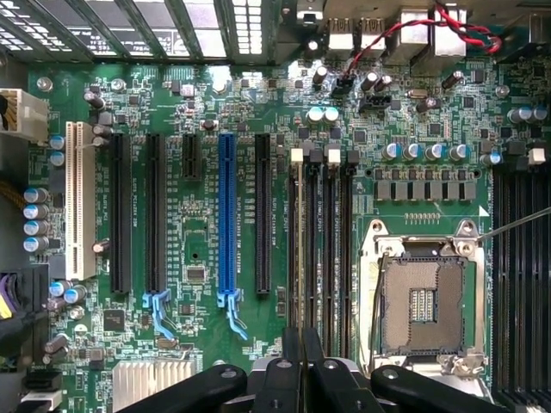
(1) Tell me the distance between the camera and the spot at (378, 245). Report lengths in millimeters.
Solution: 203 millimeters
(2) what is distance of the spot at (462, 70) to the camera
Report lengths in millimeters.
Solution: 205 millimeters
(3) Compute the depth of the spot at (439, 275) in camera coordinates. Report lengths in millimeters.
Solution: 204 millimeters
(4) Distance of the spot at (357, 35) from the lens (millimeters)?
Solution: 192 millimeters
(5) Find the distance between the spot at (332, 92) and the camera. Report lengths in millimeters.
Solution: 200 millimeters
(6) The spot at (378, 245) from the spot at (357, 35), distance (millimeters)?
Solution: 122 millimeters
